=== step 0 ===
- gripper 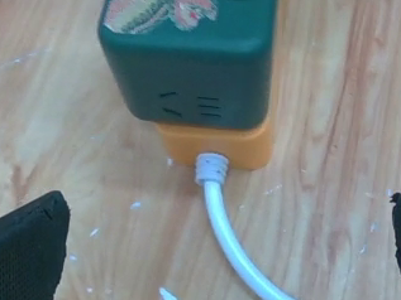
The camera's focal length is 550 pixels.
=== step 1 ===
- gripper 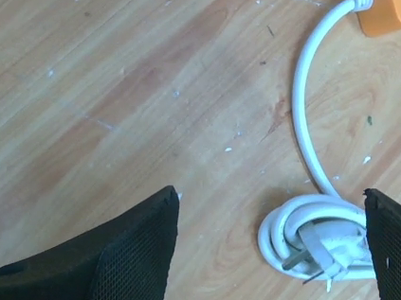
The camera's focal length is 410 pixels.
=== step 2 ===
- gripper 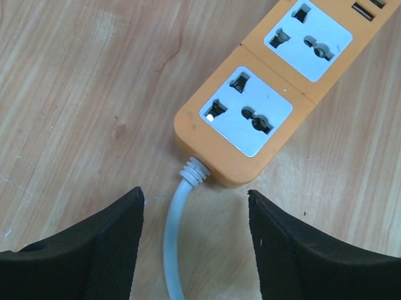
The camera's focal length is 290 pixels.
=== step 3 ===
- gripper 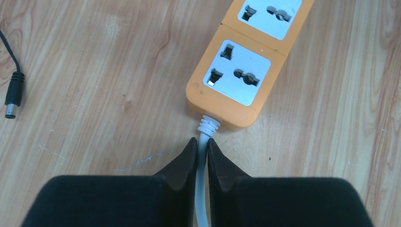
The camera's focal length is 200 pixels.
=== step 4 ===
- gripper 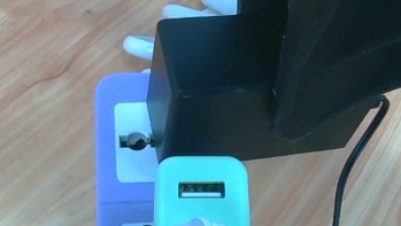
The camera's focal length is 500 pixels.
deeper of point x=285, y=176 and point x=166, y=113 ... point x=285, y=176
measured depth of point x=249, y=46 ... 6.0 in
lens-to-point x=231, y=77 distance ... 5.8 in
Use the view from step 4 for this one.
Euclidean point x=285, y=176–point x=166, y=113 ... 3.9 in
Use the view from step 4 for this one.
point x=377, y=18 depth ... 4.7 in
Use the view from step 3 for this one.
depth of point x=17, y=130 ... 5.9 in
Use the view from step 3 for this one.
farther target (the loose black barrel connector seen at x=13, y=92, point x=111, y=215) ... the loose black barrel connector seen at x=13, y=92
